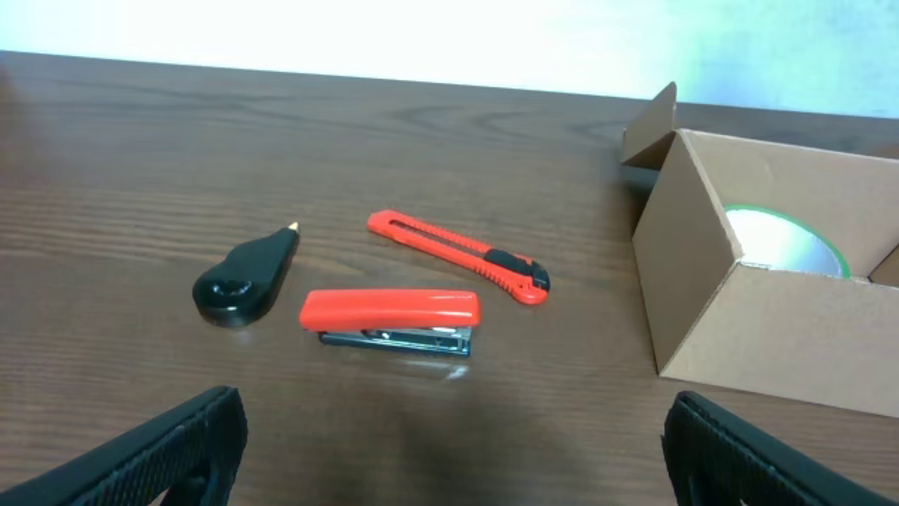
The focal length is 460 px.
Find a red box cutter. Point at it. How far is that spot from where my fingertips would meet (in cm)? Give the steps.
Where the fingertips would meet: pixel (449, 415), depth ≈ 9.5 cm
Red box cutter: pixel (513, 271), depth ≈ 31.9 cm
Ahead = object depth - fingertip depth = 31.9 - 9.5 = 22.4 cm
Right of the fingertips ≈ 4.3 cm
Down from the fingertips ≈ -2.1 cm
Total distance = √(ahead² + right² + down²) = √(22.4² + 4.3² + (-2.1)²) = 22.9 cm
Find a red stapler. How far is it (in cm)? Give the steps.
Location: (403, 321)
Opposite edges: (301, 309), (475, 324)
Size in pixels = √((475 - 301)² + (324 - 309)²) = 175 px
True size ≈ 10.0 cm
Distance from the camera = focal length · true size / size in pixels = 460 · 10.0 / 175 = 26.3 cm
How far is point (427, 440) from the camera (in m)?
0.238
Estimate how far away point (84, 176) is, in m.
0.386
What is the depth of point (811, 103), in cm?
60.3
